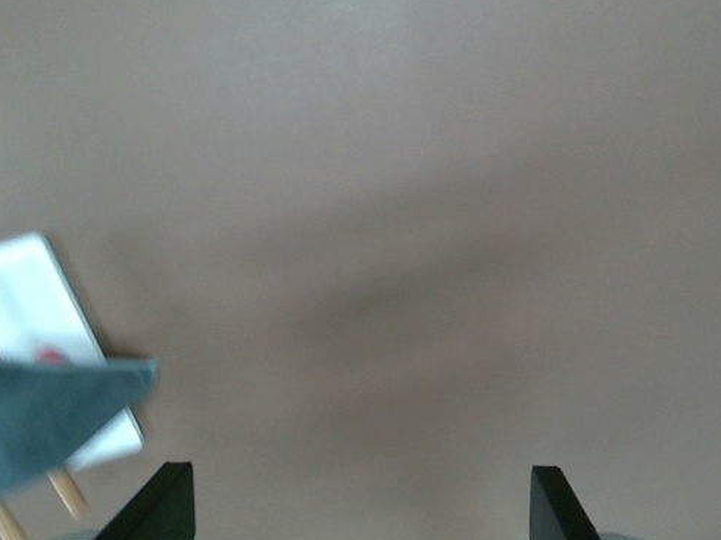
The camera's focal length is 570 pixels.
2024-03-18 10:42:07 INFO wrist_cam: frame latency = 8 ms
Between the towel at (15,420) and the point at (720,340), what's the distance?
Answer:
67.4 cm
Between the point at (381,38) and the point at (720,340), how much farther out is the latter?
Answer:
8.1 cm
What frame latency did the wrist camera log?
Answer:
8 ms
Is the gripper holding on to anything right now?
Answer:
No, nothing is between its dark fingers.
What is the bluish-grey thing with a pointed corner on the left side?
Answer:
A piece of cloth
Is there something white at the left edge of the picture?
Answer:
Yes, a white, flat object is partly in view at the left edge.
